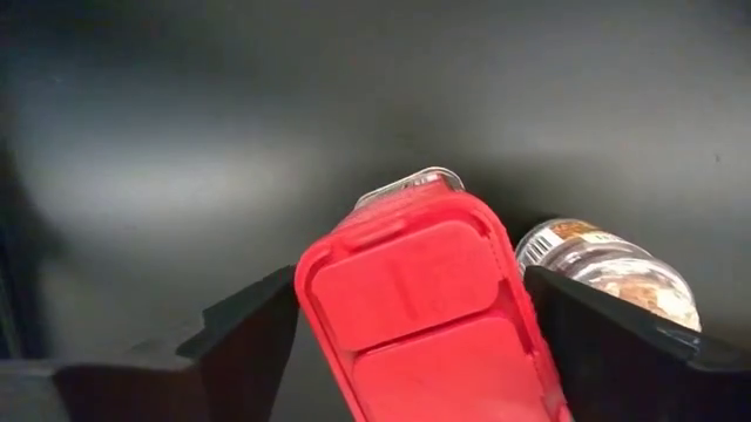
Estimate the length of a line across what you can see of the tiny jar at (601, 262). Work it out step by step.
Actual size ≈ 5.4 cm
Edge pixels: (526, 235), (693, 295)
Apparent size = √((693 - 526)² + (295 - 235)²) = 177 px
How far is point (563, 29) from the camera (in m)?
0.14
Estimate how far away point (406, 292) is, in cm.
7.9
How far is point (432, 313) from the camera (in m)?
0.08
